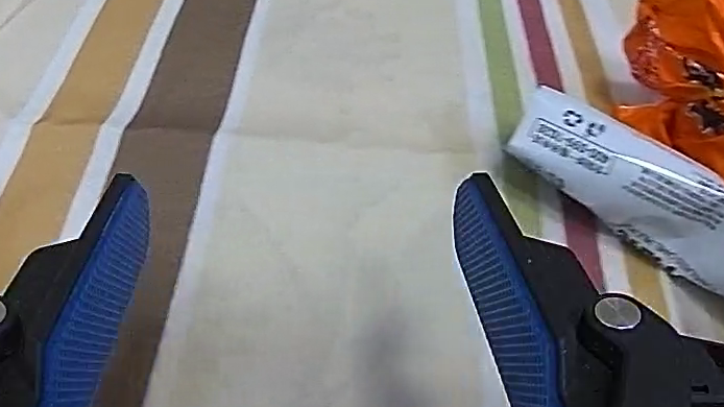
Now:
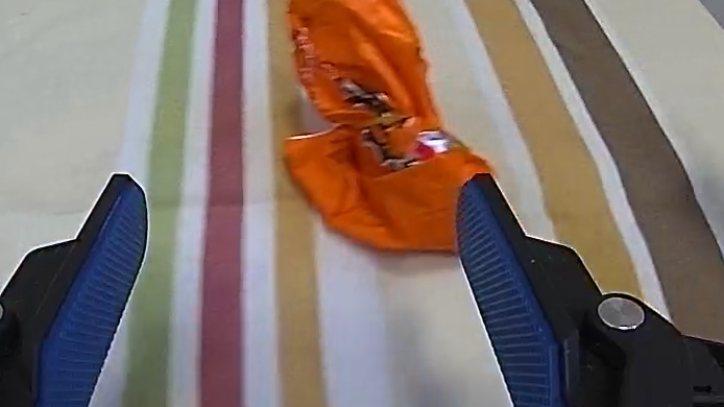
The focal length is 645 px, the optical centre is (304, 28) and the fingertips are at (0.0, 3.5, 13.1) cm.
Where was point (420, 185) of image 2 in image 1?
out of view
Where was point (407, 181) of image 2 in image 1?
out of view
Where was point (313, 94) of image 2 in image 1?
[653, 70]
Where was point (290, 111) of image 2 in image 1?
[599, 88]
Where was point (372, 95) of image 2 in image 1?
[712, 74]
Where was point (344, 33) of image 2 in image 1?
[695, 23]
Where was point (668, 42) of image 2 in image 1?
out of view
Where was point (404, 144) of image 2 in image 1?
out of view
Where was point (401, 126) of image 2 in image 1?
out of view
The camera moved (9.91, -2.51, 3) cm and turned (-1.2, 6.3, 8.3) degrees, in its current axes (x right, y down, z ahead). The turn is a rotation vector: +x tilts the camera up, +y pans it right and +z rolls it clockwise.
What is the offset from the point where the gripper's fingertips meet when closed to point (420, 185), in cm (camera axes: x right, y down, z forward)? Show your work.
Match in image 1: out of view, so can't triangulate
Estimated depth ≈ 16.0 cm
Right of the camera ≈ 3.0 cm
Down from the camera ≈ 4.0 cm
Offset = (right, down, depth) − fingertips = (3.0, 4.0, 16.0) − (0.0, 3.5, 13.1) = (3.0, 0.5, 2.9) cm
Between the fingers? no
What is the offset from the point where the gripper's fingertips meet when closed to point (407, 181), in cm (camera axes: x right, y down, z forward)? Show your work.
Match in image 1: out of view, so can't triangulate
Estimated depth ≈ 16.2 cm
Right of the camera = (x − centre x) × depth / focal length = (407 − 304) × 16.2 / 645 = 2.6 cm
Down from the camera = (y − centre y) × depth / focal length = (181 − 28) × 16.2 / 645 = 3.8 cm
Offset = (right, down, depth) − fingertips = (2.6, 3.8, 16.2) − (0.0, 3.5, 13.1) = (2.6, 0.3, 3.1) cm
Between the fingers? no
